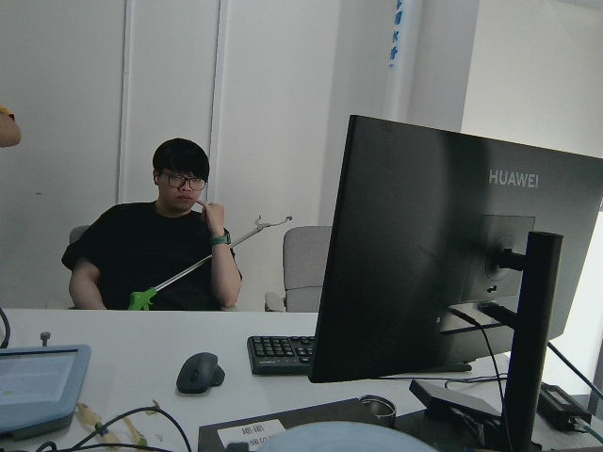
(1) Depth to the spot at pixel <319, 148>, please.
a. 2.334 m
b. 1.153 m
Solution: a. 2.334 m
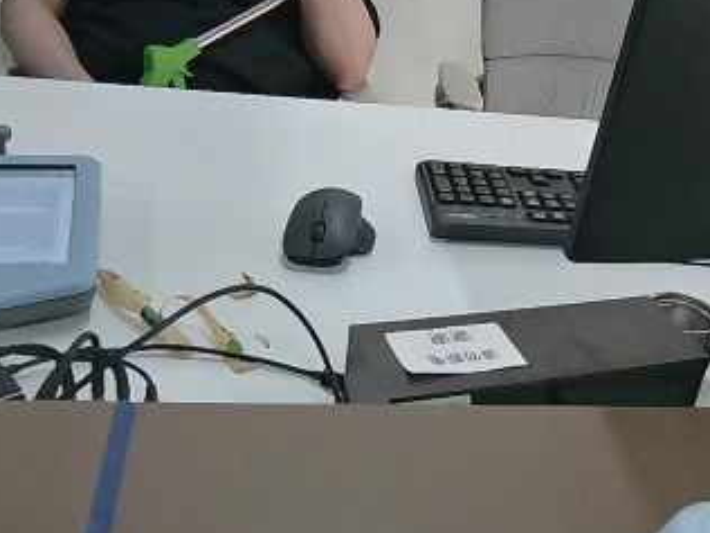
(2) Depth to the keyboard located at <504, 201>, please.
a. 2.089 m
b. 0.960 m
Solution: b. 0.960 m
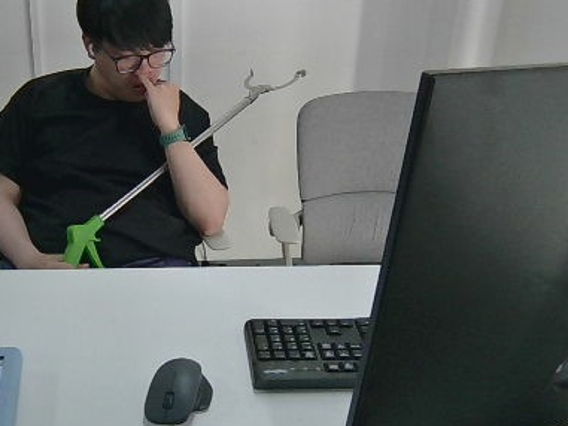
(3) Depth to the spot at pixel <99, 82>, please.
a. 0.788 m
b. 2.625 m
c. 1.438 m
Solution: c. 1.438 m
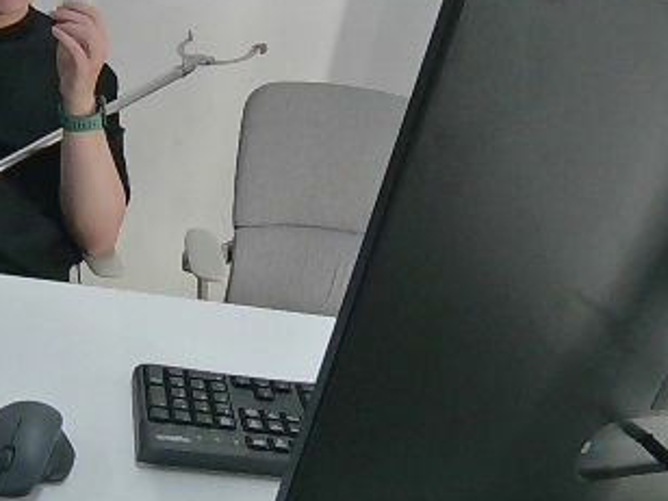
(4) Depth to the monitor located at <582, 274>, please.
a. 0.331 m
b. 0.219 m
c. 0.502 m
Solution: c. 0.502 m
